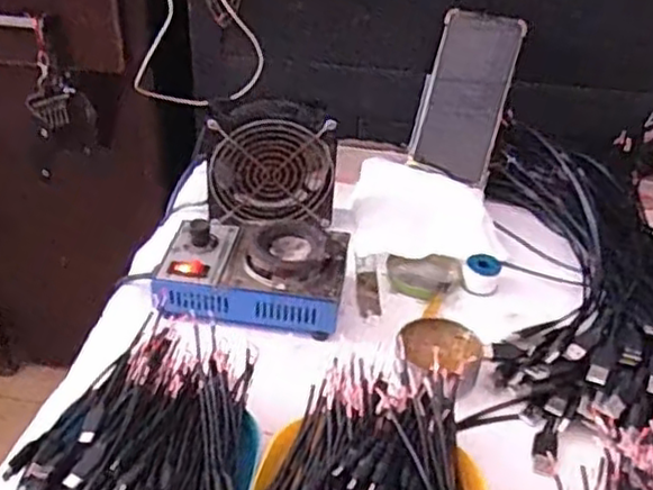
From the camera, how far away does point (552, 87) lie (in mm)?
788

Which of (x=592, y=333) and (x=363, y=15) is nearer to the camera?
(x=592, y=333)

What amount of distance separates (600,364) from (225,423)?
0.880 feet

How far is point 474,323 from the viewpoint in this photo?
0.617m

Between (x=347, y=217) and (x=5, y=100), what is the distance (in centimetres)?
50.0

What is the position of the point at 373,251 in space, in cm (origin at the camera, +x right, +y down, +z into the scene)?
(4.3, 0.6, 69.8)

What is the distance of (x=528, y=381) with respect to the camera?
55.1 centimetres

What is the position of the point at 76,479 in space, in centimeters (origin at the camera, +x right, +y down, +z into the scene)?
(-14.1, 13.2, 42.0)

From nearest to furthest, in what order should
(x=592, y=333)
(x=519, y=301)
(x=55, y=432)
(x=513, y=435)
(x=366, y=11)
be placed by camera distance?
(x=55, y=432) → (x=513, y=435) → (x=592, y=333) → (x=519, y=301) → (x=366, y=11)

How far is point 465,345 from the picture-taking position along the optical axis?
1.894 feet

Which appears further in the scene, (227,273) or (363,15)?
(363,15)

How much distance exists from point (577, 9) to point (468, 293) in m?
0.325

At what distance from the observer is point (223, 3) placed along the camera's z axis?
2.613 feet

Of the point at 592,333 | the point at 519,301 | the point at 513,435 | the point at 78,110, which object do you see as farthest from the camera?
the point at 78,110

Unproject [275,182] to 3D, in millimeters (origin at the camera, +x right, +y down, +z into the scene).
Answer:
(-47, -58, 699)

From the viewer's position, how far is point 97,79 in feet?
2.838

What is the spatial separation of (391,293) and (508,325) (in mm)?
101

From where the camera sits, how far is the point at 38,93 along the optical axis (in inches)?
33.52

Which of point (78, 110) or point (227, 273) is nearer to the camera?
point (227, 273)

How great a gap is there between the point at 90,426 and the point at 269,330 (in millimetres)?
171

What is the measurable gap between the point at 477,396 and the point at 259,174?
0.915 ft

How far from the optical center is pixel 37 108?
2.796 feet

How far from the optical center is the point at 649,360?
21.57 inches
